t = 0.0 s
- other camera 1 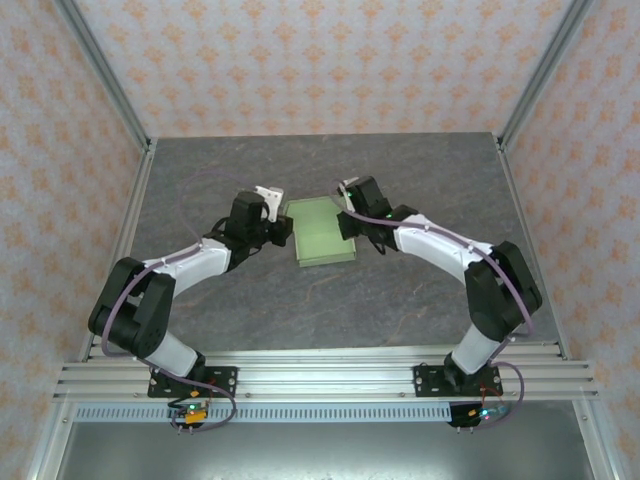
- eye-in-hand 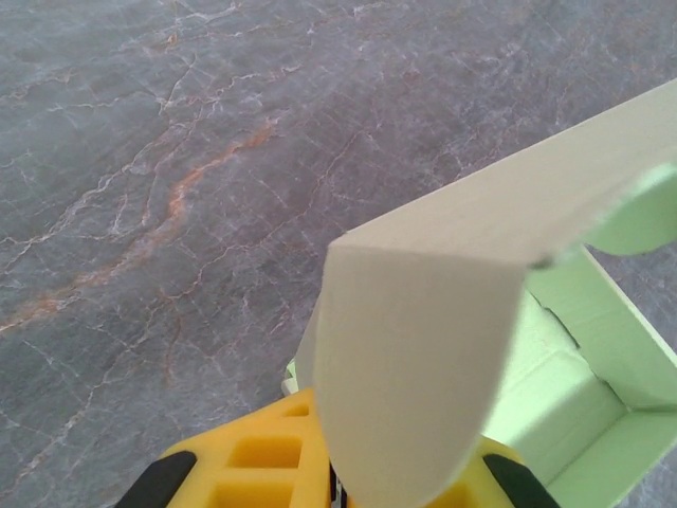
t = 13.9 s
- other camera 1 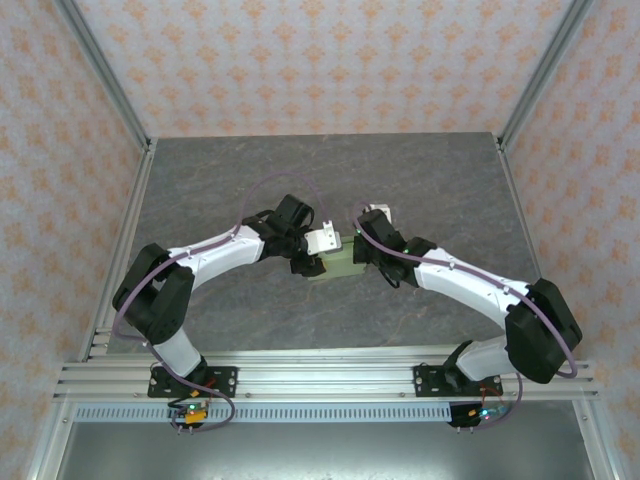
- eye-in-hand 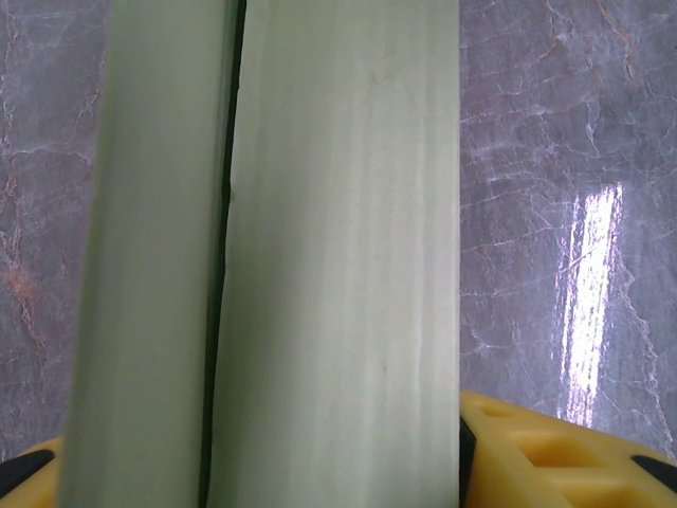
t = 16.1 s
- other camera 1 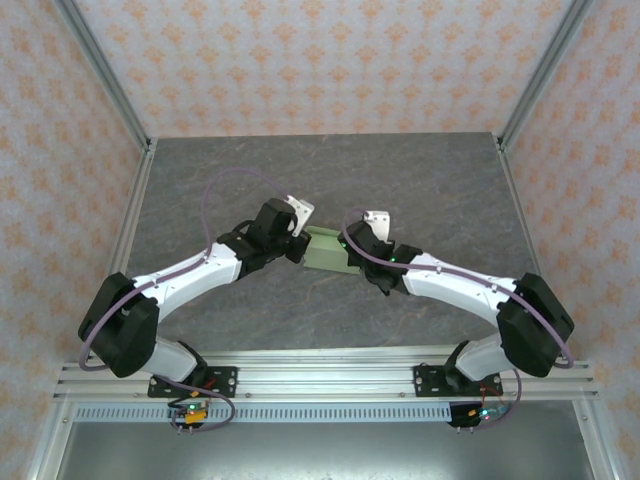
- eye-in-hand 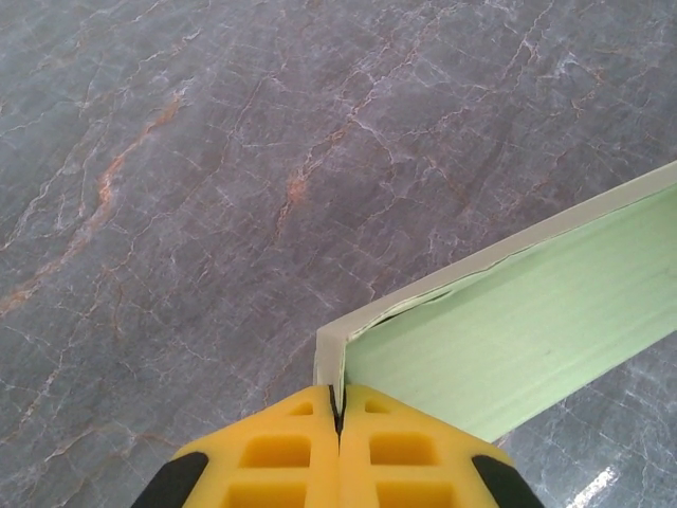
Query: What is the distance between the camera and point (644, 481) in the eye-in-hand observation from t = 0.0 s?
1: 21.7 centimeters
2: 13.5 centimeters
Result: 1
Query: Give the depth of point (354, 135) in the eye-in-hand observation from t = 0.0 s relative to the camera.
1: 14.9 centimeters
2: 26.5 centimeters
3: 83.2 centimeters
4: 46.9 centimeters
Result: 2
